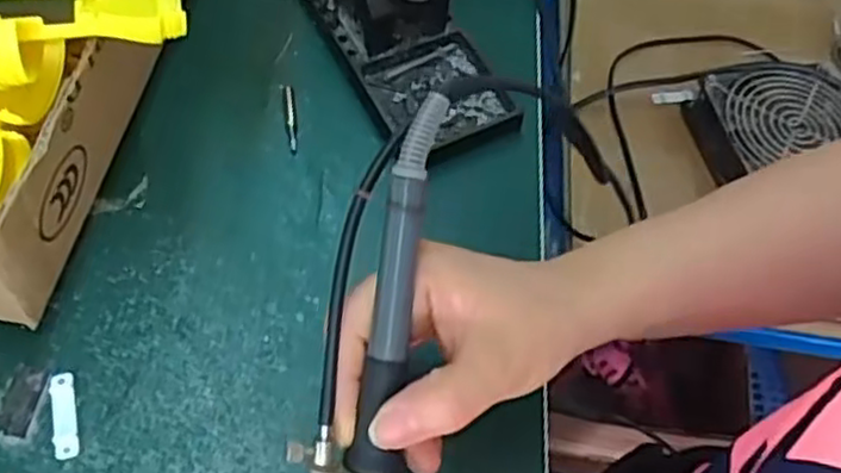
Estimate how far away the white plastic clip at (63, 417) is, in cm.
35.8
